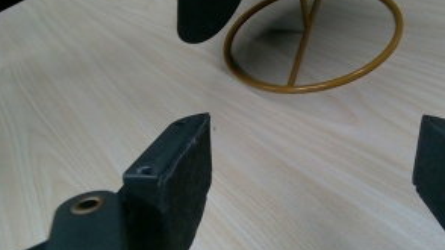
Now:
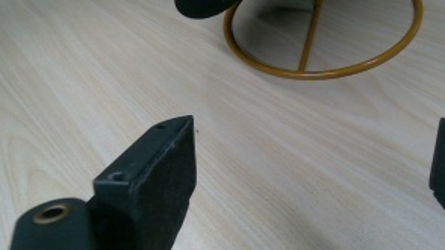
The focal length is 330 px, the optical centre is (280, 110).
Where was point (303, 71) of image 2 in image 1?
[292, 86]
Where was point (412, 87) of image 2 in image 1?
[390, 95]
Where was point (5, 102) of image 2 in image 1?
[36, 124]
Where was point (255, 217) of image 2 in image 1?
[244, 215]
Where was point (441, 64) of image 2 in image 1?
[417, 73]
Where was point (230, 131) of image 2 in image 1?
[226, 141]
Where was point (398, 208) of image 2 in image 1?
[371, 203]
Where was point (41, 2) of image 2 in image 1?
[68, 36]
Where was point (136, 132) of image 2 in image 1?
[145, 145]
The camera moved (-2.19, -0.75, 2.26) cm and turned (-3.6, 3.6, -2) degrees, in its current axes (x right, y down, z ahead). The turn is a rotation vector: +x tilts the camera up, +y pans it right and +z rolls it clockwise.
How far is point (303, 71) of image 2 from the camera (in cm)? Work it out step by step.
Match in image 1: (292, 86)
Lens distortion: small
With the camera's turn undone = (292, 86) rotated by (3.6, -3.6, 2) degrees = (272, 65)
Parallax in x = 272 - 303 = -31 px
Pixels from centre = 272 - 280 = -8 px
Depth = (focal length * move right - pixels from centre * move ahead) / parallax = (330 * (-2.19) - (-8) * 2.26) / (-31) = (-722.7 - (-18.08)) / (-31) = -704.62 / (-31) = 22.7 cm
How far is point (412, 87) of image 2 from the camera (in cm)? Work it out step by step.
Match in image 1: (390, 95)
Lens distortion: small
With the camera's turn undone = (390, 95) rotated by (3.6, -3.6, 2) degrees = (369, 78)
Parallax in x = 369 - 412 = -43 px
Pixels from centre = 369 - 280 = 89 px
Depth = (focal length * move right - pixels from centre * move ahead) / parallax = (330 * (-2.19) - 89 * 2.26) / (-43) = (-722.7 - 201.14) / (-43) = -923.84 / (-43) = 21.5 cm
